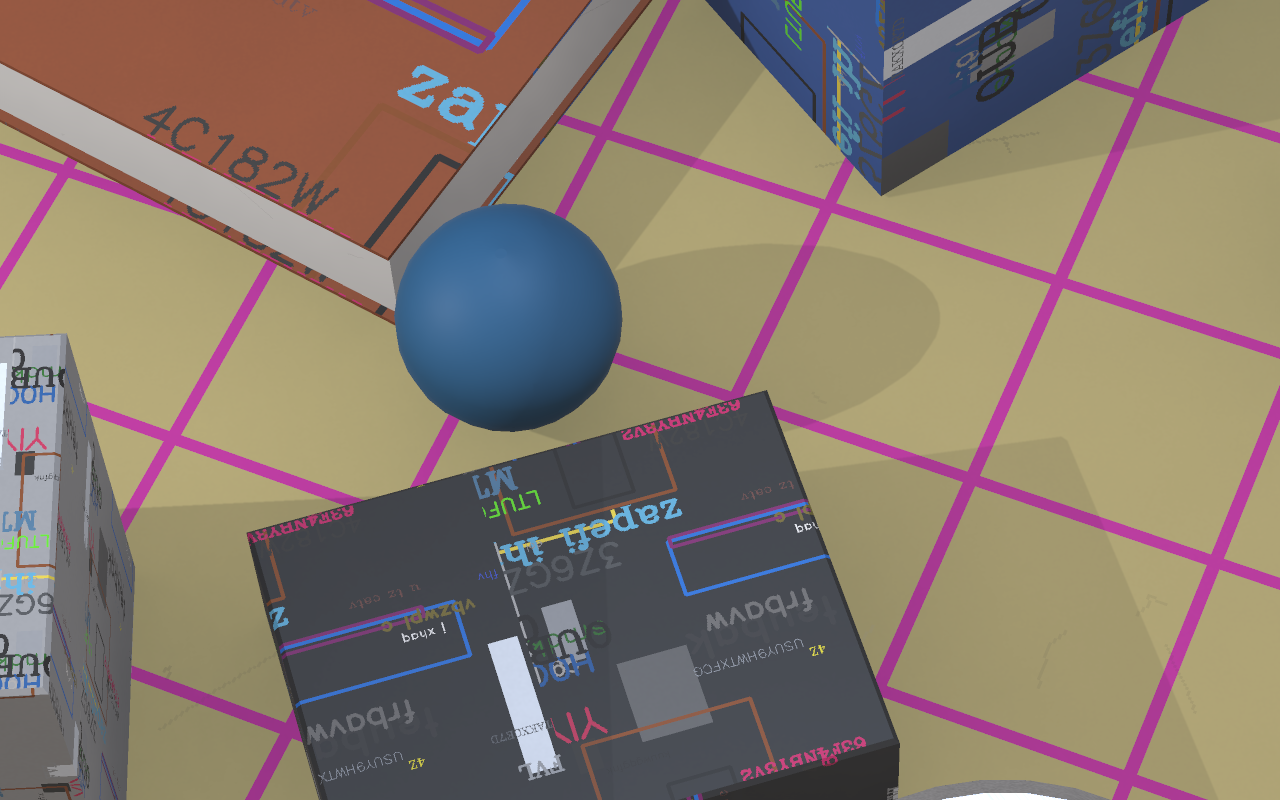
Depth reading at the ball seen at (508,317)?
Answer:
681 mm
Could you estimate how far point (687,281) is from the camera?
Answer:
727 mm
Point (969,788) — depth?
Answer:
551 mm
